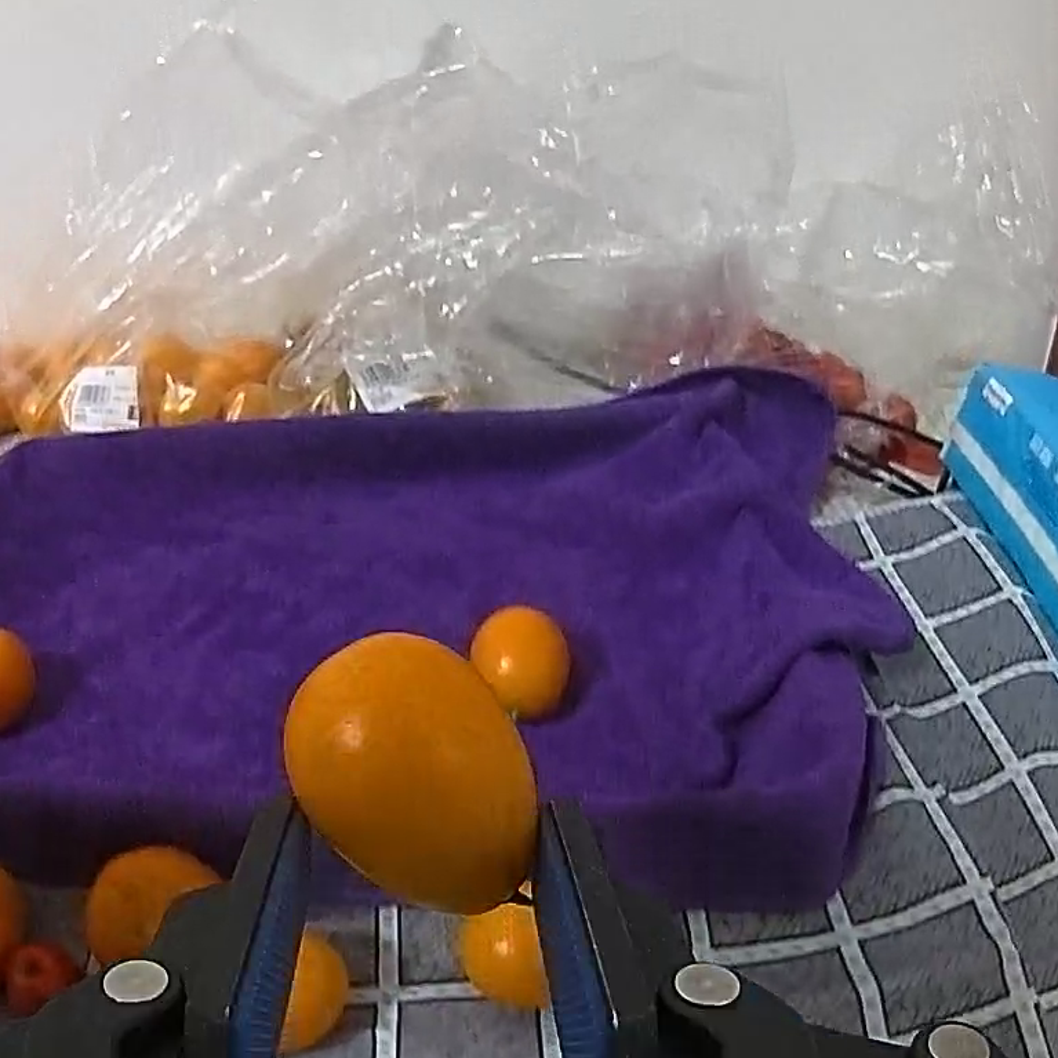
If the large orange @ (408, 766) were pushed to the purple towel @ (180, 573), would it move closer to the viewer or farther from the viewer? Farther
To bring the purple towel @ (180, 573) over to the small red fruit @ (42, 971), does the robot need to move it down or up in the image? Down
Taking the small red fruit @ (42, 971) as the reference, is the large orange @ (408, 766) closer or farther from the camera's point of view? Closer
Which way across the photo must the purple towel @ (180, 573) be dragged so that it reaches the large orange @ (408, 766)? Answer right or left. Right
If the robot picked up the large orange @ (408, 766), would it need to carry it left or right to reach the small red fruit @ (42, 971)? Left
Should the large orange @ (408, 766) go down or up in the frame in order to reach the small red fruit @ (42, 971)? Down
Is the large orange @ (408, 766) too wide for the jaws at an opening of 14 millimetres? Yes
